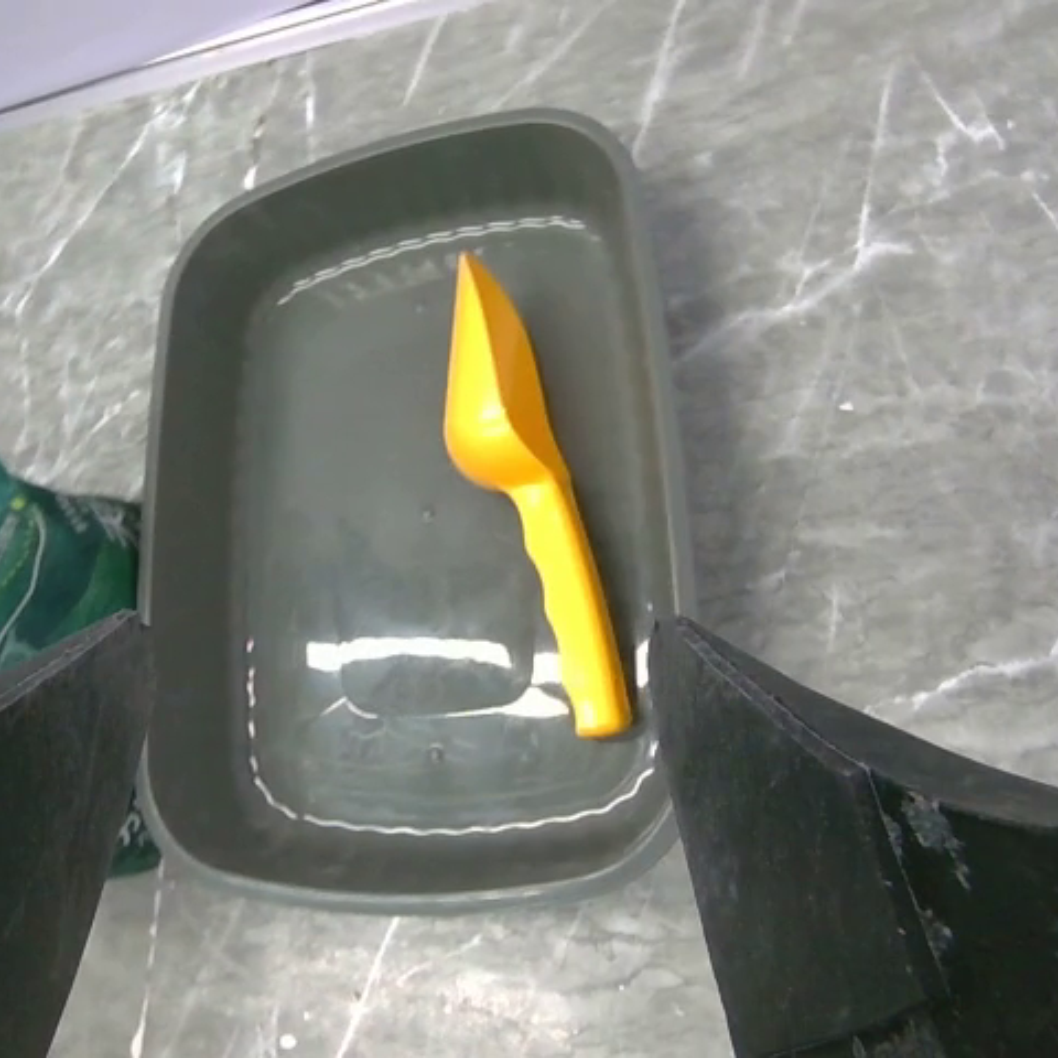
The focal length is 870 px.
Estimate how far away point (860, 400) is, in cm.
37.9
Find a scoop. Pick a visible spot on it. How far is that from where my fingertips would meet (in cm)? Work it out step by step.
Where the fingertips would meet: at (397, 632), depth ≈ 14.9 cm
Scoop: at (497, 430), depth ≈ 37.7 cm
Ahead = object depth − fingertip depth = 37.7 − 14.9 = 22.8 cm
Right of the fingertips ≈ 3.5 cm
Down from the fingertips ≈ -5.9 cm
Straight-line distance = √(ahead² + right² + down²) = √(22.8² + 3.5² + (-5.9)²) = 23.8 cm
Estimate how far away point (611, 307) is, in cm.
43.2
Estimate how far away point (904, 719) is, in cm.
34.3
